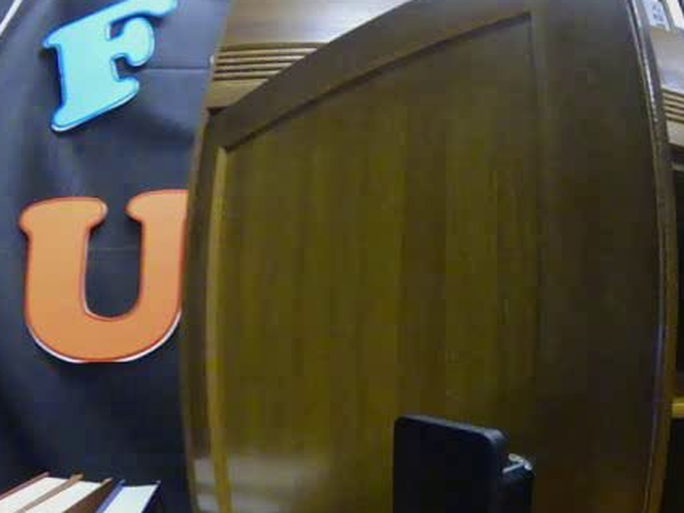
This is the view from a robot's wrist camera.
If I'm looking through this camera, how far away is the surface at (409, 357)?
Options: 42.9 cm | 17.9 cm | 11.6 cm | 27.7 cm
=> 17.9 cm
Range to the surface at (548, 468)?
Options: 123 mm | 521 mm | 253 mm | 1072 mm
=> 123 mm
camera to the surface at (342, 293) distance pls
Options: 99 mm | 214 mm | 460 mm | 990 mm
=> 214 mm
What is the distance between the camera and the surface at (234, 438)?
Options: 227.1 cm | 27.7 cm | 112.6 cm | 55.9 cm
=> 27.7 cm
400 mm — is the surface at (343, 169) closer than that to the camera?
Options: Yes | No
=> Yes
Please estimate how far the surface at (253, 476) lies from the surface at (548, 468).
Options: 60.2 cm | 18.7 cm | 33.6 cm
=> 18.7 cm
